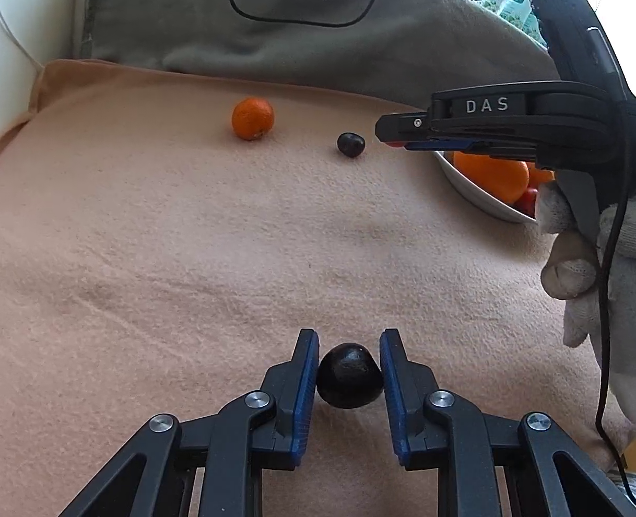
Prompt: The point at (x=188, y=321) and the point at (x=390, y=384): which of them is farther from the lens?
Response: the point at (x=188, y=321)

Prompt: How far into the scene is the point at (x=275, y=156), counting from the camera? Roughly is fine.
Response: 25 centimeters

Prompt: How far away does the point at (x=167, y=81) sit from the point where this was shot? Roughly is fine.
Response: 30 centimeters

